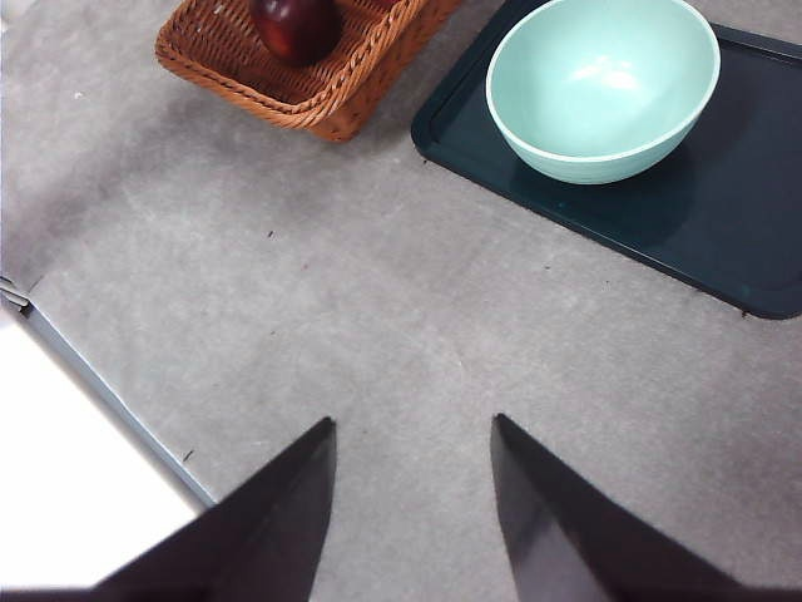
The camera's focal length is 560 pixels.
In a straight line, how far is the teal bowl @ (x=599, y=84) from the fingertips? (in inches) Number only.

12.1

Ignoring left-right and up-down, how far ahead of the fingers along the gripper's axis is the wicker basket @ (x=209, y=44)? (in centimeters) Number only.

39.9

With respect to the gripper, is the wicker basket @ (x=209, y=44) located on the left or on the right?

left

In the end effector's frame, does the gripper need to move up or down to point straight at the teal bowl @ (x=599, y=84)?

up

